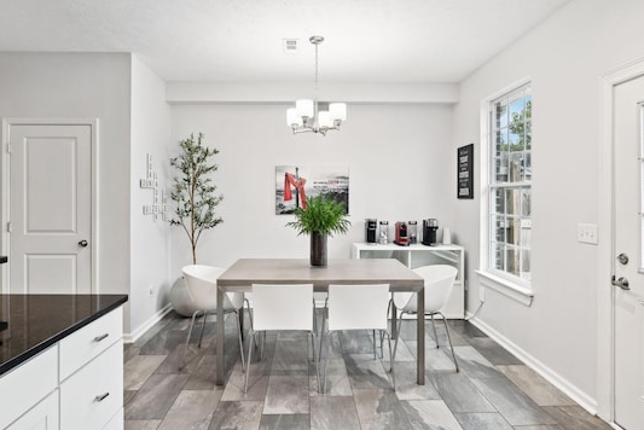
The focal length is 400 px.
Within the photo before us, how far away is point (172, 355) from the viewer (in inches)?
131

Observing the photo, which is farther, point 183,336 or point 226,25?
point 183,336

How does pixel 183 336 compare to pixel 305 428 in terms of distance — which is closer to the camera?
pixel 305 428

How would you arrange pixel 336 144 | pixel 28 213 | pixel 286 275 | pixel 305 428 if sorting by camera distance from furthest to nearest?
pixel 336 144
pixel 28 213
pixel 286 275
pixel 305 428

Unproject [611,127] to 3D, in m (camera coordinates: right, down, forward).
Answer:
(1.67, -0.51, 2.31)

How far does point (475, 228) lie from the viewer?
420cm

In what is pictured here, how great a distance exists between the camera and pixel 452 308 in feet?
14.5

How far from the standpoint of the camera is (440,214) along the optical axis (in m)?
4.89

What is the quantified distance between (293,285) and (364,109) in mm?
2827

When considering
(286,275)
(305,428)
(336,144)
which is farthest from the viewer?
(336,144)

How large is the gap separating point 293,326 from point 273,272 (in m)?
0.45

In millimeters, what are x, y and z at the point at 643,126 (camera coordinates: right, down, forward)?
(1704, -474, 2128)

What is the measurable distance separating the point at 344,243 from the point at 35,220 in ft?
10.5

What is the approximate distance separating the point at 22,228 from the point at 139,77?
1744 mm

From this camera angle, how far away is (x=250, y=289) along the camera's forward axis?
284cm

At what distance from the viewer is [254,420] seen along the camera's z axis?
94.4 inches

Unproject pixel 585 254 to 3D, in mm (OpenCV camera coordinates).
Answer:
(1668, 245, 2568)

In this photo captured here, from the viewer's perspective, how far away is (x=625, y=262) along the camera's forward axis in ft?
7.39

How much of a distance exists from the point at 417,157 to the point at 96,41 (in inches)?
140

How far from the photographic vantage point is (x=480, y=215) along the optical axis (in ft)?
13.4

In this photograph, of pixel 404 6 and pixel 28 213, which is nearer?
pixel 404 6

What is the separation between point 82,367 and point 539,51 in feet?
11.3

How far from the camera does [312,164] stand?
4832mm
